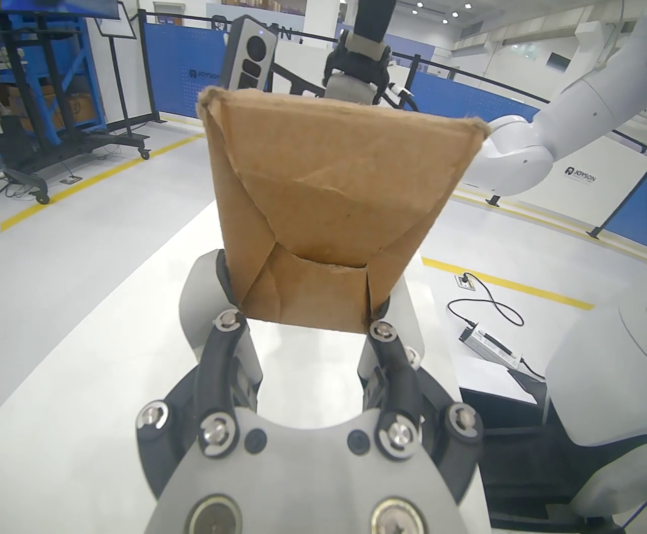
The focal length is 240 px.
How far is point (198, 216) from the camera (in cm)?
58.9
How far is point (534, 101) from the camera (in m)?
2.142
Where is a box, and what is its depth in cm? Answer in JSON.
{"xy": [329, 193], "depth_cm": 7.5}
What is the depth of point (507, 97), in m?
2.090
